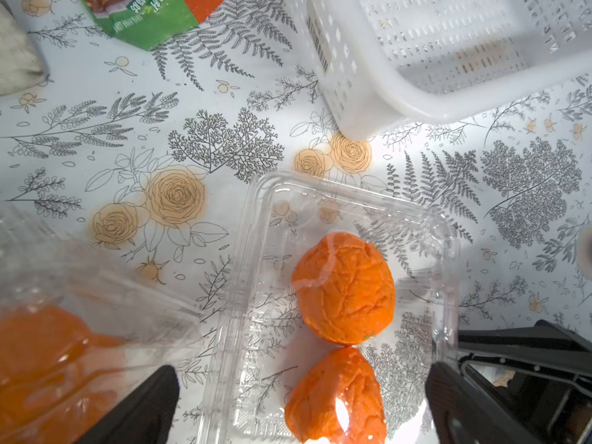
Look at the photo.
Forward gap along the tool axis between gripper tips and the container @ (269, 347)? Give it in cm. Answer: 6.6 centimetres
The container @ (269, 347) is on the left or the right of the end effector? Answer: left
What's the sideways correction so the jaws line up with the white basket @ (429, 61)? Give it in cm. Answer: 13.2 centimetres to the right
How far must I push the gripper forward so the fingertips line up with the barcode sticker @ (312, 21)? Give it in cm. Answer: 15.4 centimetres
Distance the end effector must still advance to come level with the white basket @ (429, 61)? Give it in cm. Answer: 24.2 centimetres
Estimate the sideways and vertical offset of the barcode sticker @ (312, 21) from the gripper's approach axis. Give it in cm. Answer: 0.9 centimetres to the right and 12.6 centimetres up
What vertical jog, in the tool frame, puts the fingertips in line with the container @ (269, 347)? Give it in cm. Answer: 6.5 centimetres down
